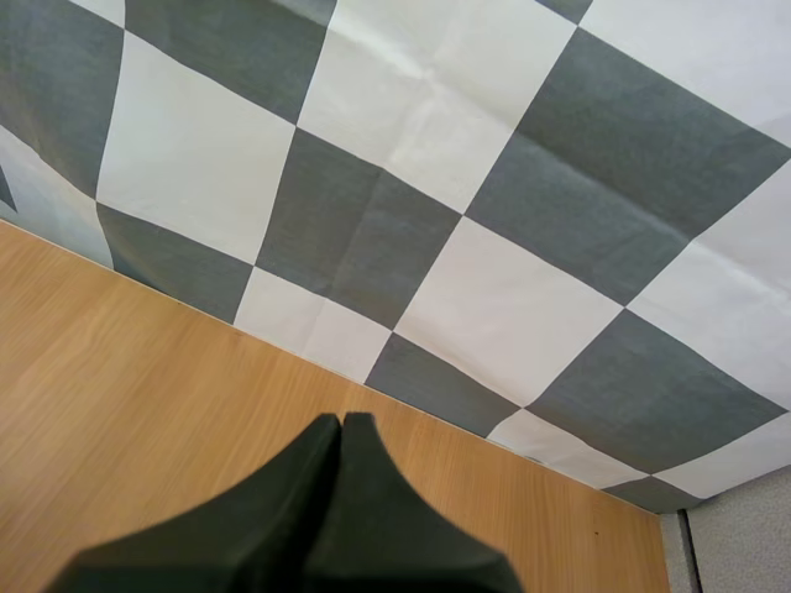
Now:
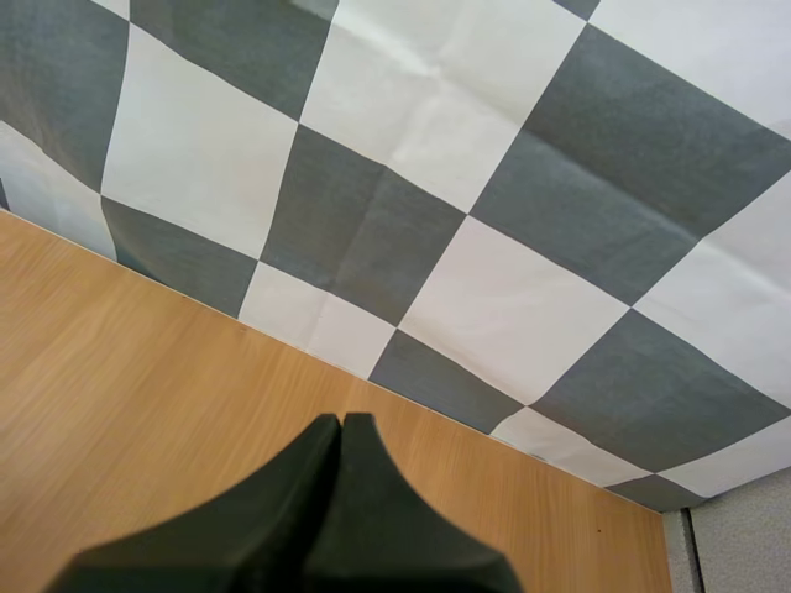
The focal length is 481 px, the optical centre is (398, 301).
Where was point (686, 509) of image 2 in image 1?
[683, 510]
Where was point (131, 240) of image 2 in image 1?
[127, 246]
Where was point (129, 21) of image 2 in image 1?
[123, 29]
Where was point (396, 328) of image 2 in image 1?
[391, 331]
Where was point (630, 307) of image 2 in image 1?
[624, 307]
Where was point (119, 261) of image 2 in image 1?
[115, 268]
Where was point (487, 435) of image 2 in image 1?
[483, 438]
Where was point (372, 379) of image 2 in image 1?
[368, 384]
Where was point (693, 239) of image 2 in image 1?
[685, 239]
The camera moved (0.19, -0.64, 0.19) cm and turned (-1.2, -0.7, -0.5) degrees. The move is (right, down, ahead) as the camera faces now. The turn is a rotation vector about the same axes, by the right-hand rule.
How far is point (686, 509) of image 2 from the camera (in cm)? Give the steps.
Same point in image 1: (683, 510)
Lens distortion: small
With the camera's turn undone = (683, 510) rotated by (1.2, 0.7, 0.5) degrees = (687, 502)
Disparity in y = 502 - 509 = -7 px, too small to triangulate
Depth: about 55.6 cm
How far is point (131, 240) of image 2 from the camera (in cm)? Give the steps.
Same point in image 1: (127, 246)
Lens distortion: small
With the camera's turn undone = (127, 246) rotated by (1.2, 0.7, 0.5) degrees = (135, 234)
Disparity in y = 234 - 240 = -6 px, too small to triangulate
Depth: about 48.9 cm
